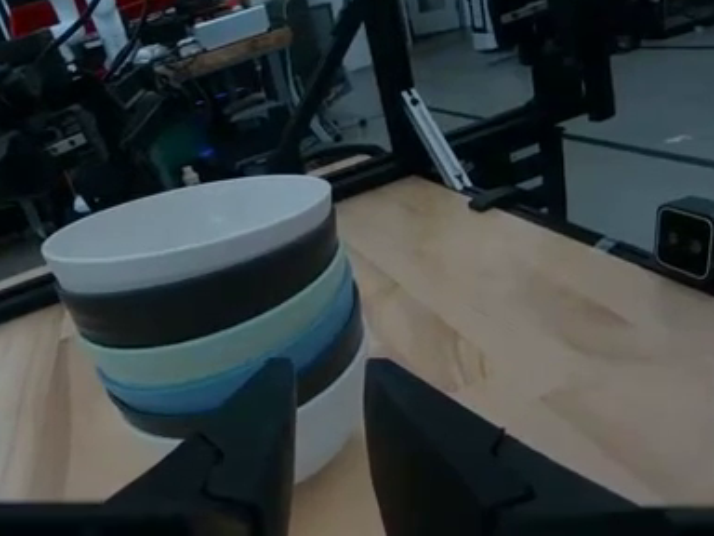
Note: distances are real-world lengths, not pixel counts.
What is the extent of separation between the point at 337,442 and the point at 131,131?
497 millimetres

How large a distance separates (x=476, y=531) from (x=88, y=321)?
0.250 m

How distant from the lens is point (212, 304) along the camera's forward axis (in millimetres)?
259

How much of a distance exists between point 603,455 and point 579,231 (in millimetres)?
299

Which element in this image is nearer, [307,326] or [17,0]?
[307,326]

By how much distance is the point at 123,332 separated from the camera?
0.263 meters

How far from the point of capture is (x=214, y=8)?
9.261 ft

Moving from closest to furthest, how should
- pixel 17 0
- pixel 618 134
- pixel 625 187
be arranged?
pixel 625 187
pixel 618 134
pixel 17 0

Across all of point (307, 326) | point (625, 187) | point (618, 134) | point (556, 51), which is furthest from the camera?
point (618, 134)

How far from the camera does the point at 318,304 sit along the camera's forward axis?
29.4cm

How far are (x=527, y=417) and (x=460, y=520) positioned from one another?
0.314 m

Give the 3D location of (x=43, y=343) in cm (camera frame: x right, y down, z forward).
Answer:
(-34.1, 8.2, 61.6)

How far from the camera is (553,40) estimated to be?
837 millimetres

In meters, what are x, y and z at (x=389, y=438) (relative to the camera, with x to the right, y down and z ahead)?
(0.005, 0.025, 0.088)

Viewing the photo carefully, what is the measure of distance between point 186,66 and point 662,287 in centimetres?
228.9

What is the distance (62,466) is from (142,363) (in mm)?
204

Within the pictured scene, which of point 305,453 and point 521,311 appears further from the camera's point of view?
point 521,311

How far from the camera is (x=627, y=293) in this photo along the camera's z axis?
1.535 feet

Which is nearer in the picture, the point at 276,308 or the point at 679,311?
the point at 276,308

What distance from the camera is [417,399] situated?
0.284 feet

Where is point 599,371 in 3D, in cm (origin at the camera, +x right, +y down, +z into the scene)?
(14.8, 6.4, 38.9)

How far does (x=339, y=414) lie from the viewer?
12.84 inches

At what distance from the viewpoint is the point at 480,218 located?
2.149 ft
